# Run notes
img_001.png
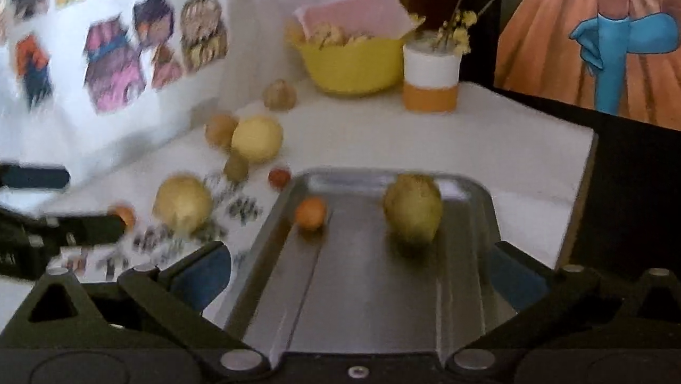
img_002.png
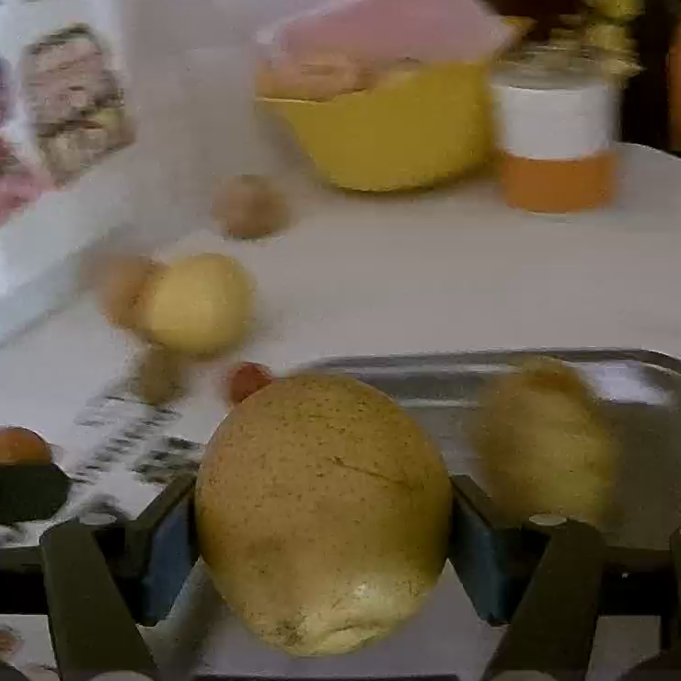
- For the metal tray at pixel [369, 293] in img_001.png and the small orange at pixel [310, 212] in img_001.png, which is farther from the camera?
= small orange
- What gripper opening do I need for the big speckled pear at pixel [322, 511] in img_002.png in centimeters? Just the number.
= 5
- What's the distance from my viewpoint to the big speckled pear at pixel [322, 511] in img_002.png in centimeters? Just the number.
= 11
